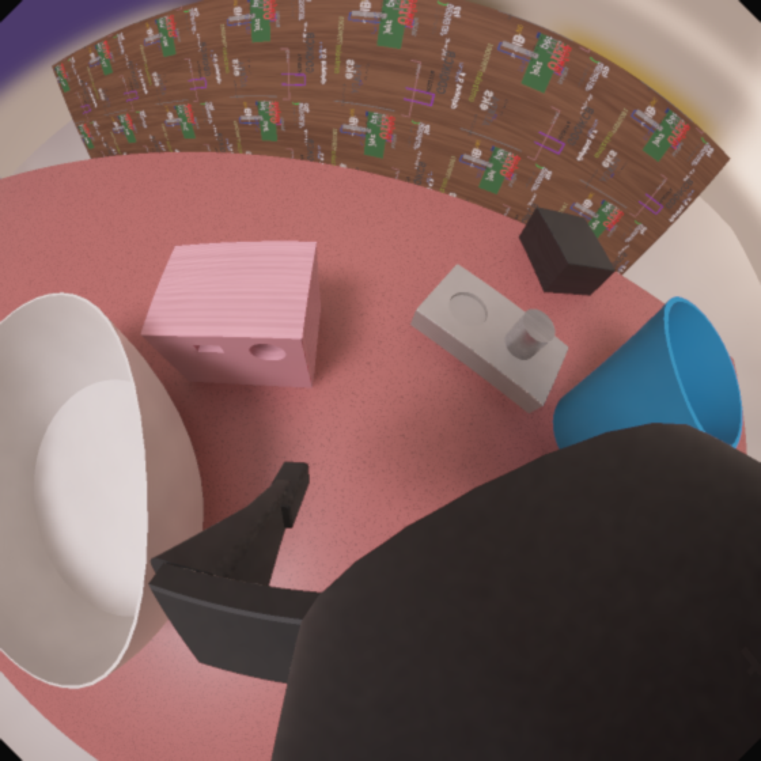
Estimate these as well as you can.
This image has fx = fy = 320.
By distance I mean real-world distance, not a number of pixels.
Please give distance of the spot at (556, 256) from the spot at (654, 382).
0.147 m
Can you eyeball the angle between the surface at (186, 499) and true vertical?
8 degrees
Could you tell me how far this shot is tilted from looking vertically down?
22 degrees
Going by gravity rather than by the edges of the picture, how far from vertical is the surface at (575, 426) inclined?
6 degrees
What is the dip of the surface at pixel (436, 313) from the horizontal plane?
1 degree
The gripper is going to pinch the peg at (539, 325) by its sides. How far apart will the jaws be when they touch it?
0.023 m
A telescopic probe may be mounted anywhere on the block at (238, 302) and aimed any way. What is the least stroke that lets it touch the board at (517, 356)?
0.059 m
